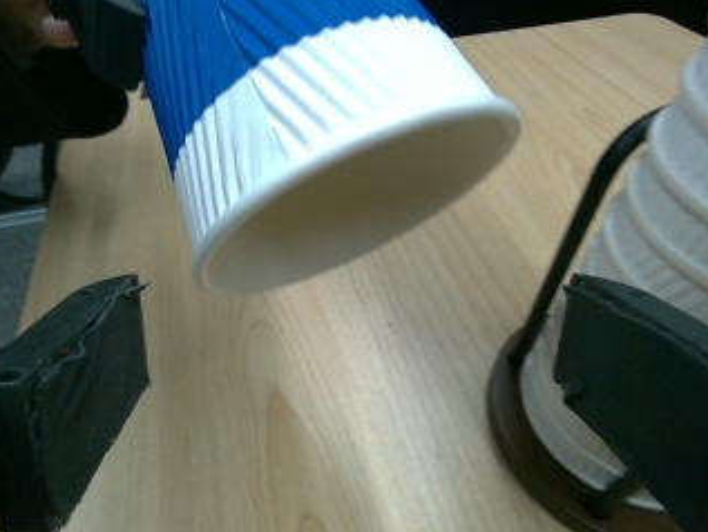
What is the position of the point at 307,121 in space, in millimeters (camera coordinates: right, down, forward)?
(-8, -24, 80)

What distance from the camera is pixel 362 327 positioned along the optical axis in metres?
0.25

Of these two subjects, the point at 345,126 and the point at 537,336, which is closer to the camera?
the point at 345,126

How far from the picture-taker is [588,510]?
0.591 feet

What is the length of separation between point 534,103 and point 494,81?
0.05 meters

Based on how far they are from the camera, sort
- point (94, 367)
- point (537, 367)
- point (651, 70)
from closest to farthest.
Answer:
point (94, 367) < point (537, 367) < point (651, 70)

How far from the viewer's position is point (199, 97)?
0.09 metres

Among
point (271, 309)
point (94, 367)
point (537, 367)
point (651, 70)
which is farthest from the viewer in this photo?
point (651, 70)

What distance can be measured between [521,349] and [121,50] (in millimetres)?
186

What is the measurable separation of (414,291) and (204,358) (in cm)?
11.6

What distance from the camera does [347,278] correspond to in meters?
0.27

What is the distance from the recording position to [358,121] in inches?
3.09

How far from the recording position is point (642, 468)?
77mm

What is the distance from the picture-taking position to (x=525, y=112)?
15.66 inches

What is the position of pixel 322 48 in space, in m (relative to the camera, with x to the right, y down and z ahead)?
(-0.006, -0.038, 0.083)

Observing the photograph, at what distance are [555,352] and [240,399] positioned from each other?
13.4 centimetres

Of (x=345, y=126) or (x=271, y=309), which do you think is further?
(x=271, y=309)

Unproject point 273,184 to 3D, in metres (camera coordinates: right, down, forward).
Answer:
(-0.013, -0.013, 0.079)

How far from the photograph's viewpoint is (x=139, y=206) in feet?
1.02

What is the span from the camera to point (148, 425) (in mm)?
207

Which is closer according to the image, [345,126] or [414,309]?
[345,126]

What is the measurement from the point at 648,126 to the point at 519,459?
0.416 ft

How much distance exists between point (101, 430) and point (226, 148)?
5.1cm
